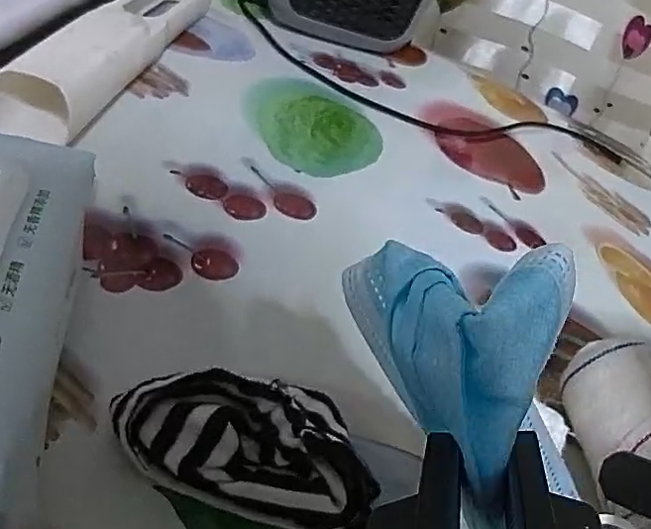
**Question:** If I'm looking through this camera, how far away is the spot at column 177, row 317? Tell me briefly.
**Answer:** 216 mm, roughly.

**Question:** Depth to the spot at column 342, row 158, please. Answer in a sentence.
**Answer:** The camera is 326 mm from the spot at column 342, row 158.

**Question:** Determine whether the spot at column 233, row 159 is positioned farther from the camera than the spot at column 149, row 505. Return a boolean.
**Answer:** True

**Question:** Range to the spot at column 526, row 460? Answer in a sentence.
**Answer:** That's 98 mm.

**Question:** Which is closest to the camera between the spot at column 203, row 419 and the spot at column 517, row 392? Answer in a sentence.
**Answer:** The nearer one is the spot at column 517, row 392.

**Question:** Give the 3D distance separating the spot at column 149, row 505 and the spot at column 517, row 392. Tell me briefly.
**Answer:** 116 mm

